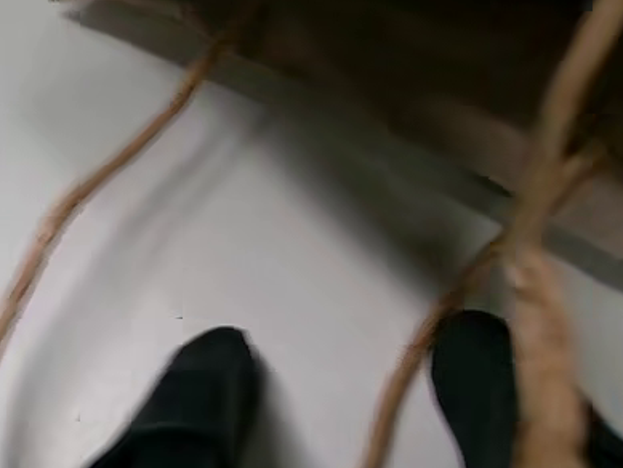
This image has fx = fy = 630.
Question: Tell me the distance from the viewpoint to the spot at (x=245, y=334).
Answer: 111 millimeters

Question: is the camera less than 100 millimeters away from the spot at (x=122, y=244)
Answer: Nope

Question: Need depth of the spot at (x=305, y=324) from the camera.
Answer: 114 millimeters

